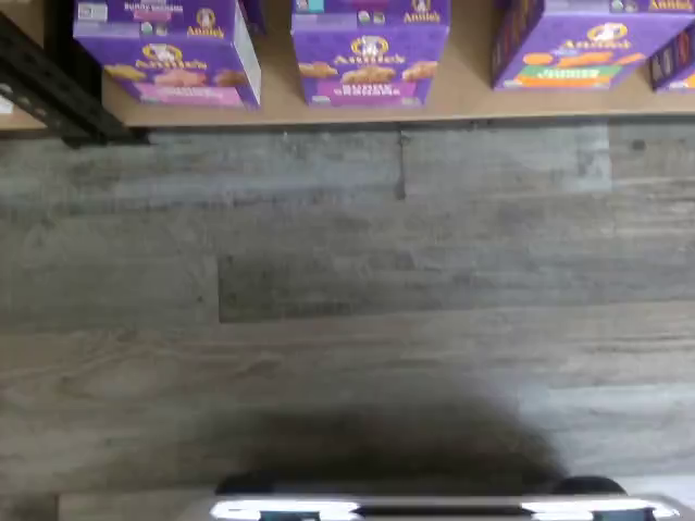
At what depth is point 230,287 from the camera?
0.822m

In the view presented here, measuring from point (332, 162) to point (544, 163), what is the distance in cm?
27.0

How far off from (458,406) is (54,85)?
22.23 inches

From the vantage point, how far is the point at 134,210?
2.741ft

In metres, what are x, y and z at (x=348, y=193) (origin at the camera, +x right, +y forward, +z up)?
(0.001, 0.834, 0.086)

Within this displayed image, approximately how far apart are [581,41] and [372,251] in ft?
1.103

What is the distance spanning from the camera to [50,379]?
0.813 m

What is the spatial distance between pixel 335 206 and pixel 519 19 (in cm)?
30.8

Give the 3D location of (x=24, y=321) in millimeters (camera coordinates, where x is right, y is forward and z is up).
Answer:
(-399, 821, -75)

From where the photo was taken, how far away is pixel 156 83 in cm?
68.7

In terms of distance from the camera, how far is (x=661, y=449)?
795 mm

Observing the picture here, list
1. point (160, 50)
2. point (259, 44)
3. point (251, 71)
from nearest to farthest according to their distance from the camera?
1. point (160, 50)
2. point (251, 71)
3. point (259, 44)

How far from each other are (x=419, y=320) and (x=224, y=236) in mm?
266

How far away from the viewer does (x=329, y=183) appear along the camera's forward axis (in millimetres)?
835

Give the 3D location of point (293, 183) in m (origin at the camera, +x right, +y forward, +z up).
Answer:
(-0.069, 0.836, 0.098)

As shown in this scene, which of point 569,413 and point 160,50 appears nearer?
point 160,50

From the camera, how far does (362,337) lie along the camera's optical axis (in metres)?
0.812

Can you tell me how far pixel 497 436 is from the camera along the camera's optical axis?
797mm

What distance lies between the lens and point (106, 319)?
821mm

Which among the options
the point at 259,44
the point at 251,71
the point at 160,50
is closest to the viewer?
the point at 160,50

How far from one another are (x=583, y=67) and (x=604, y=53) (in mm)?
38

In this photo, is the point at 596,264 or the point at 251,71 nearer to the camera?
the point at 251,71
